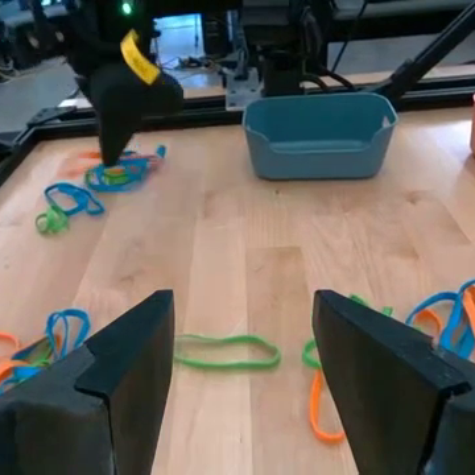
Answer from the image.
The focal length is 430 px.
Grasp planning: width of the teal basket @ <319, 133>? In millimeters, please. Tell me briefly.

The breadth of the teal basket @ <319, 133> is about 141 mm.

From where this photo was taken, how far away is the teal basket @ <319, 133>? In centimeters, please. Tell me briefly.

In camera coordinates, the teal basket @ <319, 133> has a depth of 51 cm.

